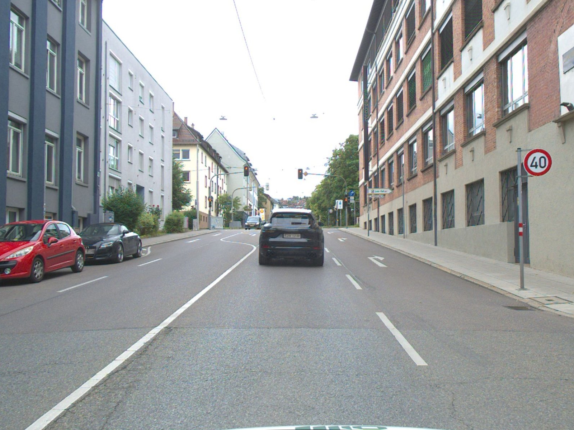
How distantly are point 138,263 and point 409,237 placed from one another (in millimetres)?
18755

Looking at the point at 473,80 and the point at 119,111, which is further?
the point at 119,111

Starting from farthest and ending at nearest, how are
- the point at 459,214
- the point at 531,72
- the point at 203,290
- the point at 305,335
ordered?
the point at 459,214
the point at 531,72
the point at 203,290
the point at 305,335

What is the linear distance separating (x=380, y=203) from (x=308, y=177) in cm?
1606

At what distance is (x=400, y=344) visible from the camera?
6854 mm

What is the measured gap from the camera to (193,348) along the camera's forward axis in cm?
690

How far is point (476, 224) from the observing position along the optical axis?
21.7 m

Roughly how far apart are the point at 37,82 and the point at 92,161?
7.06m

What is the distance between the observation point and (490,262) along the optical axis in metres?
18.2

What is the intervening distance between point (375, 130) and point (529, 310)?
41211mm

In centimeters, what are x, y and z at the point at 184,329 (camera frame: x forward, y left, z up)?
(777, 136, -146)

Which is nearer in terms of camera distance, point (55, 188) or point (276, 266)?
point (276, 266)

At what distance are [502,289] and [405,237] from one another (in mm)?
22547

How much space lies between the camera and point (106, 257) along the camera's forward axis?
19.6 meters

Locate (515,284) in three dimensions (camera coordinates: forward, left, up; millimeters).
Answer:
(13143, -5259, -1526)

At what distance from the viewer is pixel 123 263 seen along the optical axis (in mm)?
20239

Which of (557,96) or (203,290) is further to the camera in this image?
(557,96)

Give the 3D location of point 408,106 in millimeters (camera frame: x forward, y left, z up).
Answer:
(34751, -7346, 6257)

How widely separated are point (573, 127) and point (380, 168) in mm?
32973

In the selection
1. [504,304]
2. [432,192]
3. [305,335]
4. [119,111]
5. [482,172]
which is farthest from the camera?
[119,111]

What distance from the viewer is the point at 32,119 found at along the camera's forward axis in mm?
22843

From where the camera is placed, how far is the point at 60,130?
25588 millimetres

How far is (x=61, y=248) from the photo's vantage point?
1567 centimetres
